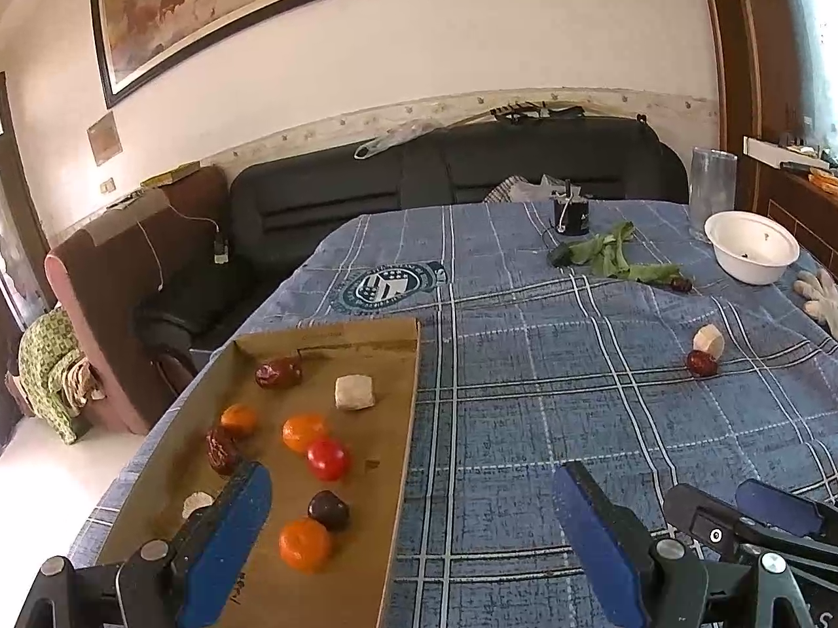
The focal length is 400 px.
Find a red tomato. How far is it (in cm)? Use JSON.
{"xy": [328, 462], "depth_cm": 26.2}
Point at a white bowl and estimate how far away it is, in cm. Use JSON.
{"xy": [743, 237], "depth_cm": 42.1}
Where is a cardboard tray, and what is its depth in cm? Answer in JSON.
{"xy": [289, 621], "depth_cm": 18.8}
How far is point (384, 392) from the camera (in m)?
0.346
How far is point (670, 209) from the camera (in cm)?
59.7
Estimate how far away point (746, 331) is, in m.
0.310
